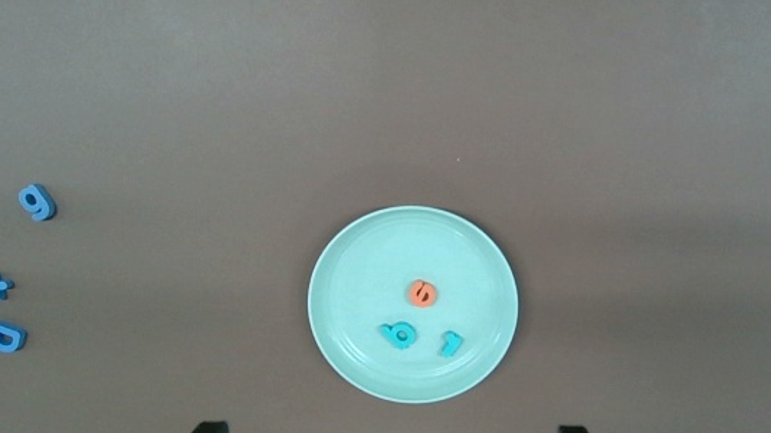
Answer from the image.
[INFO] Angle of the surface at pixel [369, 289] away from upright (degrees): 88
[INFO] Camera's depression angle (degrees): 76
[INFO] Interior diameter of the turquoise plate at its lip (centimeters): 19
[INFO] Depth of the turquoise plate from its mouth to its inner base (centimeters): 2
